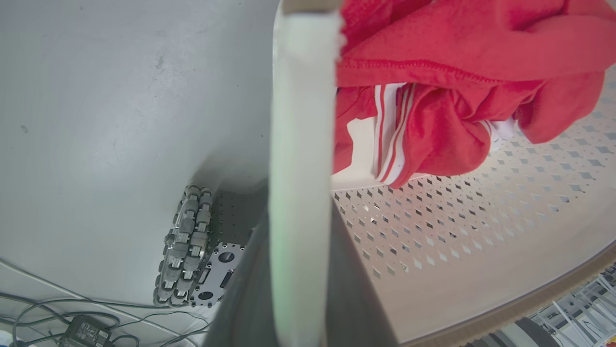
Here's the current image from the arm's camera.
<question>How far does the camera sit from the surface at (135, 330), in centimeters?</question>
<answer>59.1</answer>
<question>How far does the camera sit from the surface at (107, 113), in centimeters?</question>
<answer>35.5</answer>
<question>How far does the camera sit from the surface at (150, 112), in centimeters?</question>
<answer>37.1</answer>
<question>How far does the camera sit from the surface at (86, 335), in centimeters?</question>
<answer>49.8</answer>
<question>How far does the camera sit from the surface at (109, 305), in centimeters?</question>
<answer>53.1</answer>
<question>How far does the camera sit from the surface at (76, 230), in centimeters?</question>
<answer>42.4</answer>
